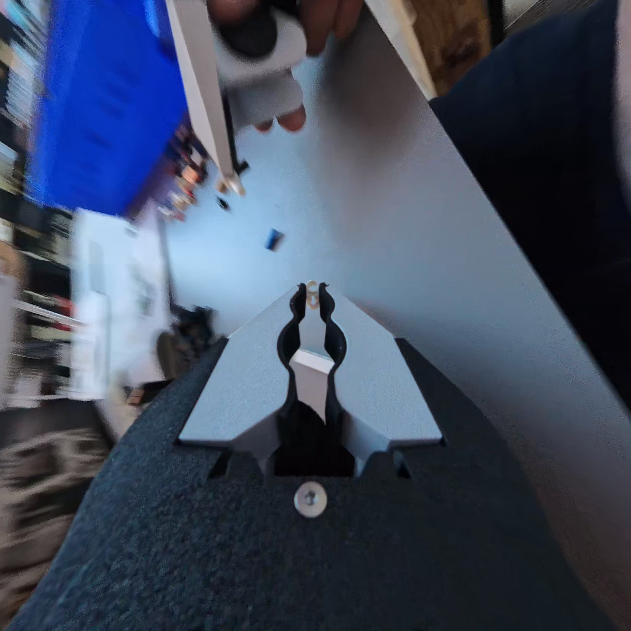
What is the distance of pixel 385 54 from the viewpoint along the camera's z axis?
0.16 meters

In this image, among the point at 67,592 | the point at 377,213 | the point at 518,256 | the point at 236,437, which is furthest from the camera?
the point at 377,213

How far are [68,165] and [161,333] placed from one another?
264 millimetres

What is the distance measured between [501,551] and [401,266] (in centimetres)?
11.7

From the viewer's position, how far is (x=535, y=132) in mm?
214

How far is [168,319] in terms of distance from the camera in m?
0.30

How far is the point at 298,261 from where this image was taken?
188 millimetres

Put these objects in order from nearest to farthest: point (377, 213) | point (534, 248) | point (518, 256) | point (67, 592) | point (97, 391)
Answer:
point (67, 592), point (518, 256), point (377, 213), point (534, 248), point (97, 391)

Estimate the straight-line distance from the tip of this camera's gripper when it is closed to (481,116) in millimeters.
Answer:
235

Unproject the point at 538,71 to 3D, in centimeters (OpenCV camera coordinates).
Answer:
(18.0, -19.7, 21.3)

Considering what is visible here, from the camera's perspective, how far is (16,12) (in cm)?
265.2

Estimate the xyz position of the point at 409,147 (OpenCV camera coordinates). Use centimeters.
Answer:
(5.1, -9.1, 14.3)

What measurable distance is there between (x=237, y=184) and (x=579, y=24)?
0.30 meters

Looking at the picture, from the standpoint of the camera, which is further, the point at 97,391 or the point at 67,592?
the point at 97,391

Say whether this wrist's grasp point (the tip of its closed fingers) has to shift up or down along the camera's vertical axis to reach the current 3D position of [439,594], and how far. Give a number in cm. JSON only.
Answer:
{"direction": "down", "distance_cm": 5.6}

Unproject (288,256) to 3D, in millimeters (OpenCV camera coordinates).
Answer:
(-20, -43, 194)

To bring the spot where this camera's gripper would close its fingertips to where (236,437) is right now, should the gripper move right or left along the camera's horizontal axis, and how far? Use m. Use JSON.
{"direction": "left", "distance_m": 0.019}

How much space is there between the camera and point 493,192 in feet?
0.77

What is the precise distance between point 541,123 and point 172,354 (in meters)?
0.39

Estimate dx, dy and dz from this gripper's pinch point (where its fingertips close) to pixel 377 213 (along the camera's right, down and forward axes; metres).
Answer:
(0.036, -0.044, -0.001)

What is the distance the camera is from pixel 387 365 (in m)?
0.09

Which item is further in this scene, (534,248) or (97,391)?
(97,391)

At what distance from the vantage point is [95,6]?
0.22 metres

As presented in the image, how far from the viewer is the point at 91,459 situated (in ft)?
1.14

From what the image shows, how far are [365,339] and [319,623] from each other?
0.07 metres

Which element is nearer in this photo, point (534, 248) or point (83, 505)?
point (83, 505)

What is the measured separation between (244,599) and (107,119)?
0.45m
